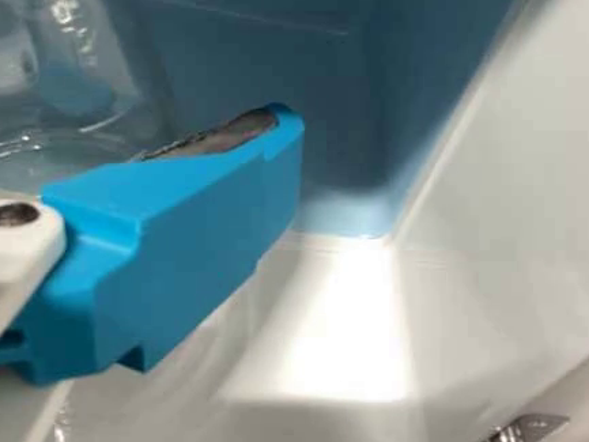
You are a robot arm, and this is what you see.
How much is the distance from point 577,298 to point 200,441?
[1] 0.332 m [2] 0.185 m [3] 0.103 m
3
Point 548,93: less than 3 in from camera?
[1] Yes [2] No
2
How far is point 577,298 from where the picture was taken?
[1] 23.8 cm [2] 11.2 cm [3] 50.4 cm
2
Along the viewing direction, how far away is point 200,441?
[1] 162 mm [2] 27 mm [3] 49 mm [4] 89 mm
1
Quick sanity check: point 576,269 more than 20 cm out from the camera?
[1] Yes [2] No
2
